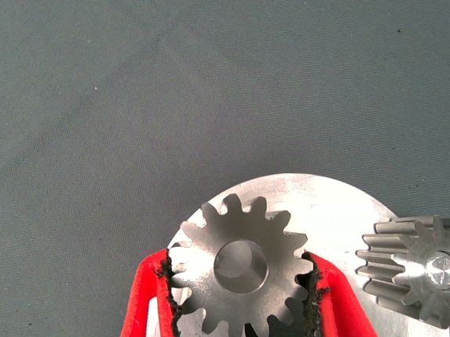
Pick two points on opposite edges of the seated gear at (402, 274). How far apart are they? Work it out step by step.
Real span: about 3.7 cm
Edges: (402, 217), (402, 314)
Span in pixels = 314 - 217 = 97 px
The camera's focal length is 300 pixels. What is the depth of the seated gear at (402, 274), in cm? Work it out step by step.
Depth = focal length * real span / span in pixels = 300 * 3.7 / 97 = 11.4 cm
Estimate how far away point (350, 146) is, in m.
0.155
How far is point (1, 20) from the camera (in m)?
0.155
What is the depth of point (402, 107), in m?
0.159
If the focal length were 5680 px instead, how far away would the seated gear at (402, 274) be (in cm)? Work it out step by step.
Depth = focal length * real span / span in pixels = 5680 * 3.7 / 97 = 216.7 cm
